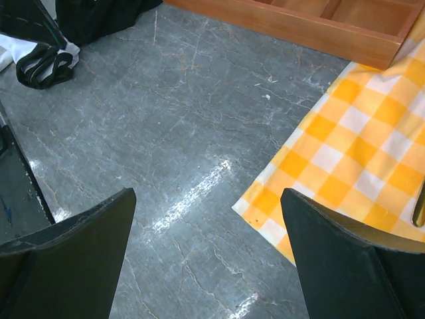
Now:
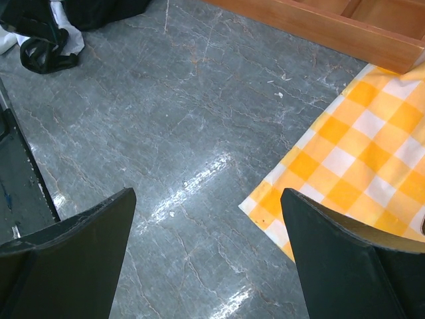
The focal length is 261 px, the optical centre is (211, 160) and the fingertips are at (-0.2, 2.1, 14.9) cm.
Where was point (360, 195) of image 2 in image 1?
[350, 190]
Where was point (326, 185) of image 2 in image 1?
[316, 182]
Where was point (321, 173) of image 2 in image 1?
[311, 171]
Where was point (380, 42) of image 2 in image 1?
[360, 41]
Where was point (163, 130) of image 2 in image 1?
[155, 137]
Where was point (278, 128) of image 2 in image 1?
[267, 129]
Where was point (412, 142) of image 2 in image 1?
[396, 135]
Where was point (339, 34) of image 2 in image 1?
[320, 35]
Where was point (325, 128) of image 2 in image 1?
[312, 126]
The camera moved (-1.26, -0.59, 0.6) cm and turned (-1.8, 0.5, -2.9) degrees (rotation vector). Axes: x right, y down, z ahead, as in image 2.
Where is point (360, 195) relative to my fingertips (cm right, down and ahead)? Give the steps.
Match in image 1: (350, 190)
Lens distortion: small
Corrected for the turn = (350, 190) rotated by (1.8, -0.5, 2.9) degrees = (345, 188)
Shift in x = 345 - 360 = -15 px
Pixels from centre = 345 - 211 = 134 px
Depth = (focal length * move right - pixels from centre * move ahead) / shift = (261 * (-1.26) - 134 * 0.6) / (-15) = (-328.86 - 80.4) / (-15) = -409.26 / (-15) = 27.3 cm
Right of the camera ≈ 15.9 cm
Down from the camera ≈ 3.8 cm
From the fingertips = (right, down, depth) - fingertips = (15.9, 3.8, 27.3) - (-0.2, 2.1, 14.9) = (16.1, 1.7, 12.4) cm
Between the fingers? no
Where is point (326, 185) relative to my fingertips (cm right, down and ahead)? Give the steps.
Match in image 1: (316, 182)
Lens distortion: small
Corrected for the turn = (316, 182) rotated by (1.8, -0.5, 2.9) degrees = (312, 179)
Shift in x = 312 - 326 = -14 px
Pixels from centre = 312 - 211 = 101 px
Depth = (focal length * move right - pixels from centre * move ahead) / shift = (261 * (-1.26) - 101 * 0.6) / (-14) = (-328.86 - 60.6) / (-14) = -389.46 / (-14) = 27.8 cm
Right of the camera ≈ 12.4 cm
Down from the camera ≈ 2.8 cm
From the fingertips = (right, down, depth) - fingertips = (12.4, 2.8, 27.8) - (-0.2, 2.1, 14.9) = (12.6, 0.7, 12.9) cm
Between the fingers? no
